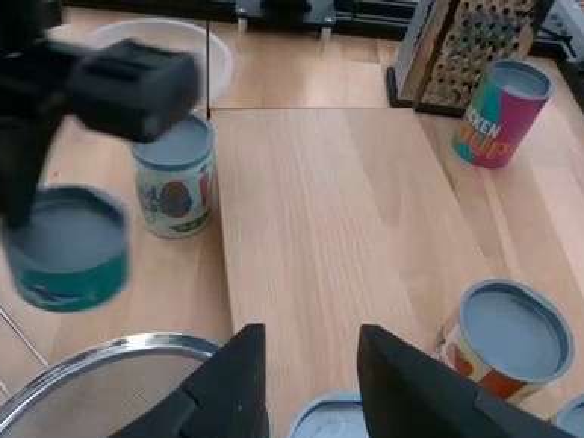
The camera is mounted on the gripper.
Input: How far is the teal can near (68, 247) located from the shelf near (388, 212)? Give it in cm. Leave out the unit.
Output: 24.8
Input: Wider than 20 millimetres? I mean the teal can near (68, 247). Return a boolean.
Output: true
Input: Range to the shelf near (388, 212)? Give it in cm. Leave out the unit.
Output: 39.5
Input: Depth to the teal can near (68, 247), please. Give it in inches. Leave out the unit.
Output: 9.9
